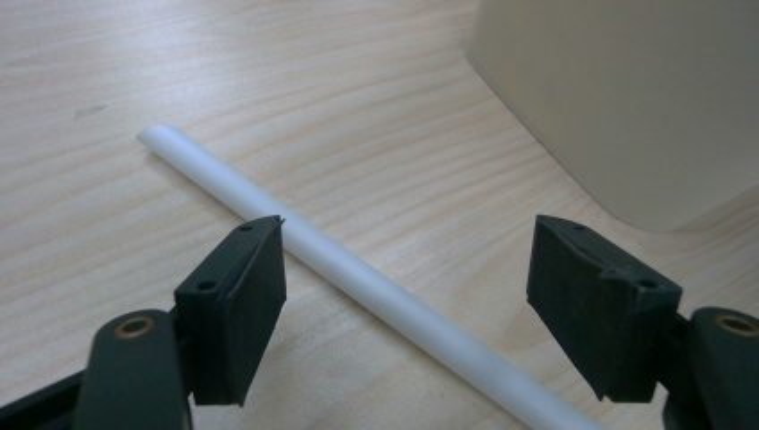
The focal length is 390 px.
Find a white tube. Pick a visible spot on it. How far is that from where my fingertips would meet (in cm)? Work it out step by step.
Where the fingertips would meet: pixel (412, 241), depth ≈ 11.4 cm
White tube: pixel (459, 352), depth ≈ 12.2 cm
Ahead = object depth - fingertip depth = 12.2 - 11.4 = 0.8 cm
Right of the fingertips ≈ 1.5 cm
Down from the fingertips ≈ 3.5 cm
Straight-line distance = √(ahead² + right² + down²) = √(0.8² + 1.5² + 3.5²) = 3.9 cm
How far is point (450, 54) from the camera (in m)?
0.206
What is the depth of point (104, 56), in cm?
17.0
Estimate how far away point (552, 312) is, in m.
0.091
